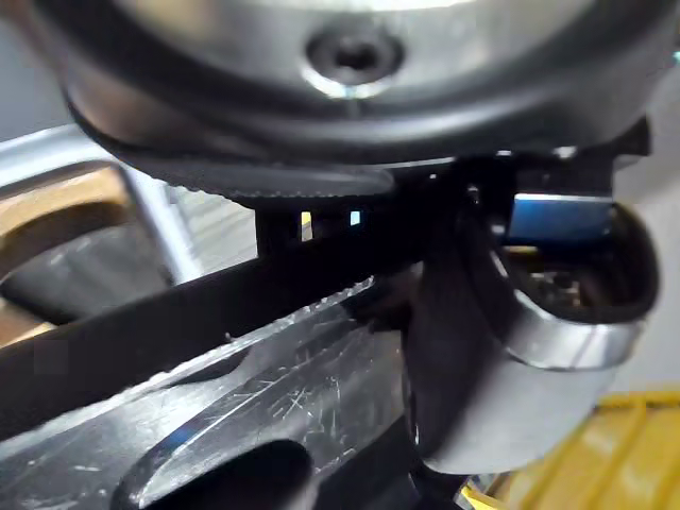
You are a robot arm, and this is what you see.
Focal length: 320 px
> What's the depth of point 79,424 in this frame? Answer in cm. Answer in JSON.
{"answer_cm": 6.8}
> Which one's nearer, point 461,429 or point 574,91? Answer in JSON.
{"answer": "point 574,91"}
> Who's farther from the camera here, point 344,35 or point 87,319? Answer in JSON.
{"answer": "point 87,319"}
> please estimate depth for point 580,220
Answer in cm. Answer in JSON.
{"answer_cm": 5.3}
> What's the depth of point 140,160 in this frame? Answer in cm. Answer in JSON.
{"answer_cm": 5.3}
